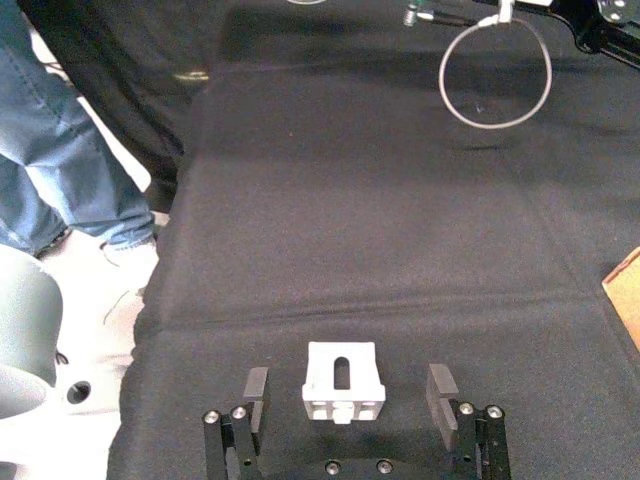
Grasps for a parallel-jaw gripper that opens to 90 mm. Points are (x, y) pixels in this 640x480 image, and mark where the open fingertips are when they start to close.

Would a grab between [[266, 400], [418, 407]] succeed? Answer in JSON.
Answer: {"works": true}

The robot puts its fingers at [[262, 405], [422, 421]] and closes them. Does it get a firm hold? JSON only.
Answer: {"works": true}

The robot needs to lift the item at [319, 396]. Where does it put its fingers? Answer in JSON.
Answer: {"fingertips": [[267, 397], [418, 416]]}

